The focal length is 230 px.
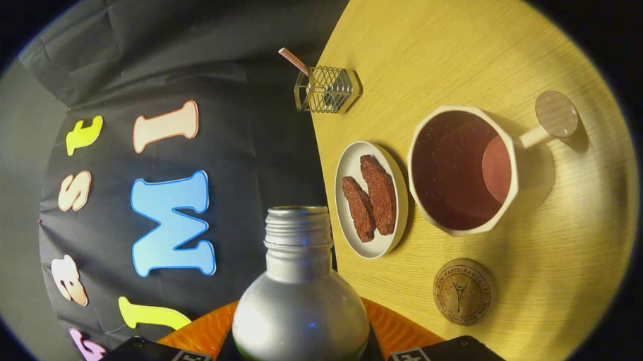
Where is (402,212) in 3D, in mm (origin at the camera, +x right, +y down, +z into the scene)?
(95, 40, 255)

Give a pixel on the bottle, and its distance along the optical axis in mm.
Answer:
(299,326), 71 mm

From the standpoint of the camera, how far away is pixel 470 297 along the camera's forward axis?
16.5cm

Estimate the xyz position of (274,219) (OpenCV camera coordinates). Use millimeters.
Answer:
(-19, 18, 92)

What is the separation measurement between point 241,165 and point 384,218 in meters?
0.482

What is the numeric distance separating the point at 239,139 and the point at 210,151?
0.098m

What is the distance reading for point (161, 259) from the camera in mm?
492

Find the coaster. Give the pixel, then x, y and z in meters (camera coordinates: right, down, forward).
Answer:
(462, 291), at (0.147, 0.121, 0.176)

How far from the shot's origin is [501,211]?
80 mm

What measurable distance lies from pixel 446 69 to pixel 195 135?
69.7cm

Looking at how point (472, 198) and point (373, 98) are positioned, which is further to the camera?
point (373, 98)

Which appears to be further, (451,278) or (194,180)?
(194,180)

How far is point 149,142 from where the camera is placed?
614 mm

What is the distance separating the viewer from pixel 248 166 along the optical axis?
645 mm

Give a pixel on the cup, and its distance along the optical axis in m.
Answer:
[462, 170], 0.160 m

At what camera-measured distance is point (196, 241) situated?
537 mm

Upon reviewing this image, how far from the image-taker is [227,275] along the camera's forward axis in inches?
20.45

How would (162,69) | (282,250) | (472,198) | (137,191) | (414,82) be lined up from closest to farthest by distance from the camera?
1. (282,250)
2. (472,198)
3. (414,82)
4. (137,191)
5. (162,69)

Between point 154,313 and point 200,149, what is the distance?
58.6cm

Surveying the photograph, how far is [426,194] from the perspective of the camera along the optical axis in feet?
0.451

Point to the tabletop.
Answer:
(465, 38)
